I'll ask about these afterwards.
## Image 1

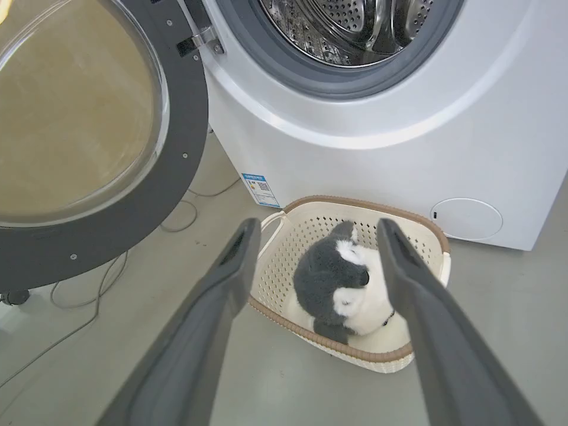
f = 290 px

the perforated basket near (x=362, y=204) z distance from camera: 505 mm
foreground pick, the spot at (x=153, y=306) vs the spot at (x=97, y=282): The spot at (x=153, y=306)
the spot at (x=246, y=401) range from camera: 499 mm
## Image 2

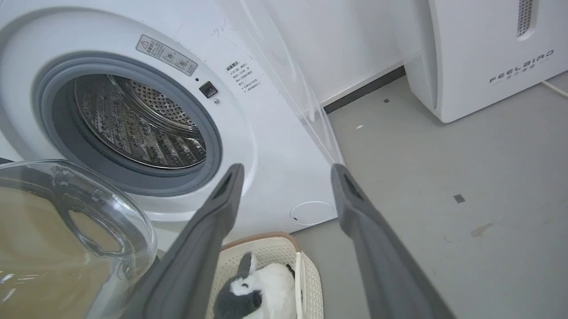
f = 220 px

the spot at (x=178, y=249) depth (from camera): 67 mm
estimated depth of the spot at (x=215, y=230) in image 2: 77 mm
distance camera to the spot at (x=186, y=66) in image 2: 329 mm
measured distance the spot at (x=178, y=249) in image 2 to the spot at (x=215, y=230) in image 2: 13 mm
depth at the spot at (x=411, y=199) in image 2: 548 mm
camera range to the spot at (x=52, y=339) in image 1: 773 mm
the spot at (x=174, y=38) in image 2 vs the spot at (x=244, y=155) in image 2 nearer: The spot at (x=174, y=38) in image 2
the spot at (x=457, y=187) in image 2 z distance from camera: 506 mm
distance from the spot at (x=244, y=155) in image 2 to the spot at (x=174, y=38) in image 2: 234 mm
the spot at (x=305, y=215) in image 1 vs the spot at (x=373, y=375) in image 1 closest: The spot at (x=373, y=375) in image 1
